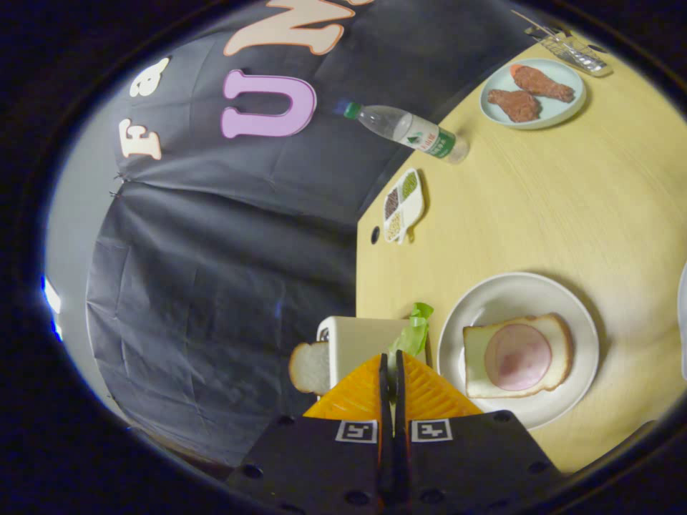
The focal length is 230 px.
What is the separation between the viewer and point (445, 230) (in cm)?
36.9

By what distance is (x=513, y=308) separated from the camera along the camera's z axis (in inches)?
8.07

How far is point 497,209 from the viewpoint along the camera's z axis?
26.5 centimetres

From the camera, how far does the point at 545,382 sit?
131 mm

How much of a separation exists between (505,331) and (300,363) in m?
0.28

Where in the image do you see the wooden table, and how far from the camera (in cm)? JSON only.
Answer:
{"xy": [575, 207], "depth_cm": 15.0}

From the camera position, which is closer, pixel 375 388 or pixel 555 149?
pixel 375 388

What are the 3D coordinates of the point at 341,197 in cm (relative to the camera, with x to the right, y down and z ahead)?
(-1.4, -25.7, 84.9)

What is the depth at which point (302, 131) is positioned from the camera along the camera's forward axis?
60.8 cm

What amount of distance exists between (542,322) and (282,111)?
77.2 cm

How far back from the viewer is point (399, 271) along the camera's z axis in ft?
1.62

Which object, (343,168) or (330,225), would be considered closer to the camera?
(343,168)

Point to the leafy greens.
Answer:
(416,330)

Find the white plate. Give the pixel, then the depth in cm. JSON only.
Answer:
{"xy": [504, 297], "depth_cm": 21.9}

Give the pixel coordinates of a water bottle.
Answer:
(409, 131)

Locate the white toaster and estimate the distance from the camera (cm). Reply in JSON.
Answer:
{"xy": [358, 342], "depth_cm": 30.8}

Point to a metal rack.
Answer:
[575, 51]

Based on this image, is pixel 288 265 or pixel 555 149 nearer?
pixel 555 149

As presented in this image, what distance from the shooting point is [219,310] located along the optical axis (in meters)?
0.78

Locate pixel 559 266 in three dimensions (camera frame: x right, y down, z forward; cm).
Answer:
(21.9, 0.8, 16.5)

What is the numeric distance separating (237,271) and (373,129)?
73.9cm

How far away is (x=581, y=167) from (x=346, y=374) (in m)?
0.42

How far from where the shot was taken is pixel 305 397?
0.74 meters
